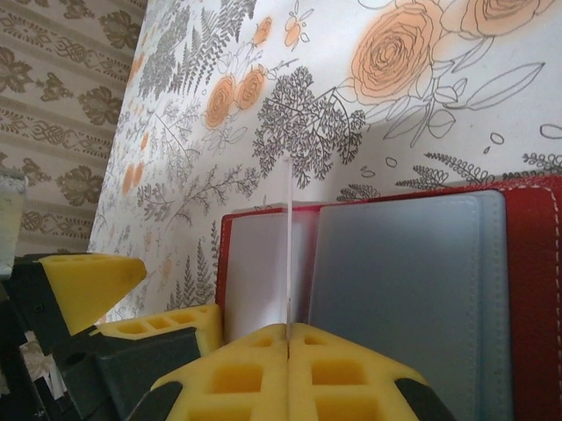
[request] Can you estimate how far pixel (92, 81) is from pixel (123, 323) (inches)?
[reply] 22.4 inches
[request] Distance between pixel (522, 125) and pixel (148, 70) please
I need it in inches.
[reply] 17.9 inches
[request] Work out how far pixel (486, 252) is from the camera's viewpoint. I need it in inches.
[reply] 2.8 inches
